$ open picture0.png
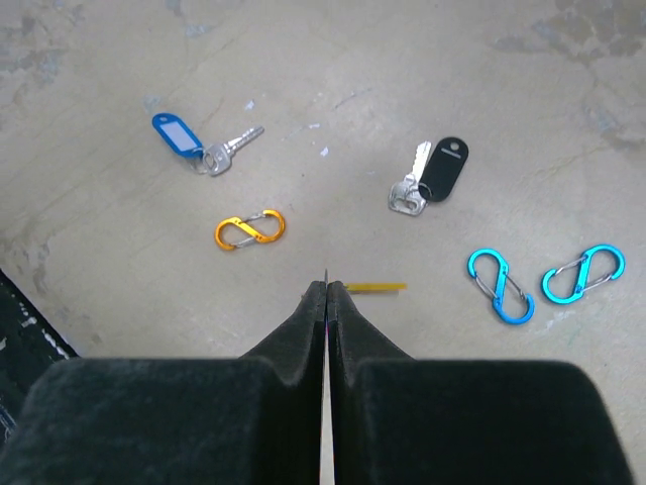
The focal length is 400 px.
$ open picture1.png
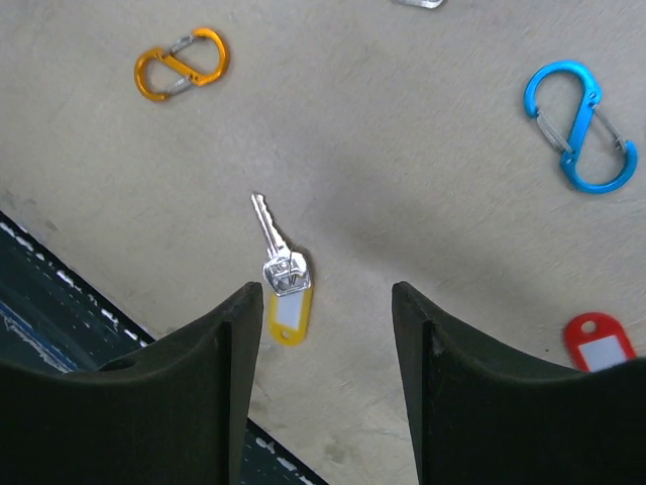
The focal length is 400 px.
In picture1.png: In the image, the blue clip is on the right.
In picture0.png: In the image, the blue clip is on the right.
